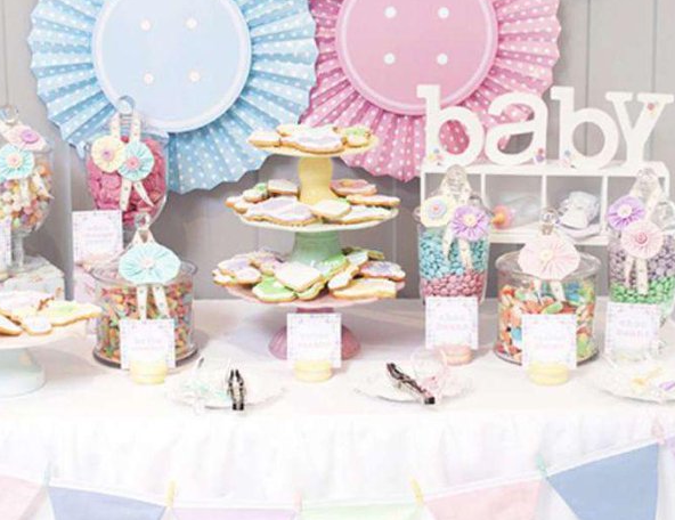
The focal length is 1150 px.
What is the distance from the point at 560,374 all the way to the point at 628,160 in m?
0.43

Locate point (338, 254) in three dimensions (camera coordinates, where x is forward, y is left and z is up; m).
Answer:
(1.73, 0.00, 0.01)

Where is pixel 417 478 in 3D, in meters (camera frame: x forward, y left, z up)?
(1.53, -0.11, -0.29)

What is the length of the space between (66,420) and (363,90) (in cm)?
82

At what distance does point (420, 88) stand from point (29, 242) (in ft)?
2.48

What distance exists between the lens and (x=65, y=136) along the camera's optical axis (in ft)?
6.53

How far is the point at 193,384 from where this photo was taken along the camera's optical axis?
158cm

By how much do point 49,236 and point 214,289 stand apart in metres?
0.31

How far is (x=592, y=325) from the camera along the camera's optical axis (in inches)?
68.1

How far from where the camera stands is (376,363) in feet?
5.71

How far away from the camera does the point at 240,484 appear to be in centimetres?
152

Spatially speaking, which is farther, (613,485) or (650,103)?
(650,103)

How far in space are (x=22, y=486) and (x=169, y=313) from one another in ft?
1.16

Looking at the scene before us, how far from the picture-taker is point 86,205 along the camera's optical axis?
204cm

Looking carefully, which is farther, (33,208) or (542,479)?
(33,208)

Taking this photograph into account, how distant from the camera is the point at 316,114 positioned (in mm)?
2026

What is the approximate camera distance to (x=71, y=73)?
197 cm

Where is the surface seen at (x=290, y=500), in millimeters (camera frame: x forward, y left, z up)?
(1507, 62, -315)

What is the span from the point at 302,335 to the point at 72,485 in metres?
0.39

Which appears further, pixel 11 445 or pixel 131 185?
pixel 131 185

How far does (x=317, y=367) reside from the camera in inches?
64.4
